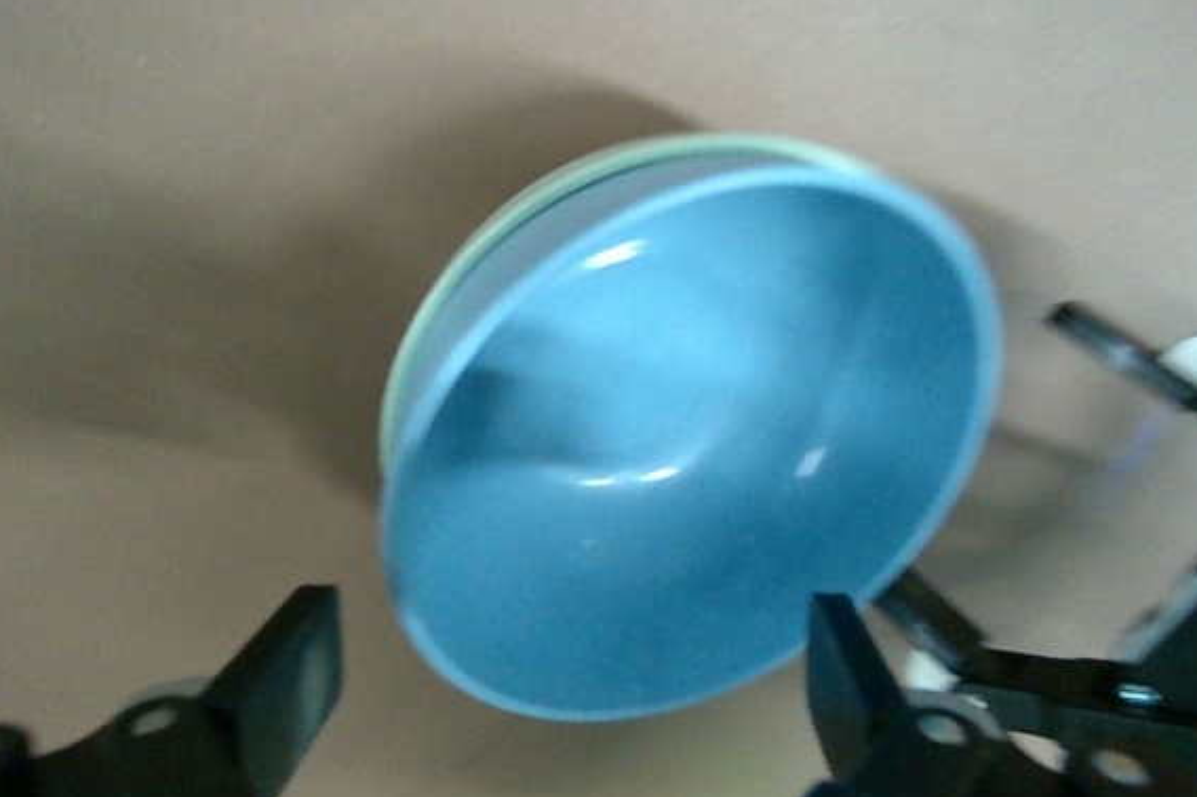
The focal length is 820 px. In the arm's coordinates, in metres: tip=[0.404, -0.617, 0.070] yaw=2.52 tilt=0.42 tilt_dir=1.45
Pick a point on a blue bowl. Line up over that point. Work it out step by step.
Blue bowl: pixel (692, 389)
Where the gripper would land: (544, 494)
Gap right in the image ≈ 0.042 m
Gap up in the image ≈ 0.019 m
Image right, in the arm's axes = (cos(yaw), sin(yaw)) = (cos(2.52), sin(2.52)) = (-0.813, 0.582)
Image up, in the arm's axes = (-sin(yaw), cos(yaw)) = (-0.582, -0.813)
Move = gap right × image right + gap up × image up = 0.042 × (-0.813, 0.582) + 0.019 × (-0.582, -0.813) = (-0.045, 0.009) m
Target = tip + move = (0.404, -0.617) + (-0.045, 0.009) = (0.359, -0.608) m
Distance to move = √((-0.045)² + 0.009²) = 0.046 m
Lined up already (within 0.02 m)? 0.046 ≥ 0.02, so no
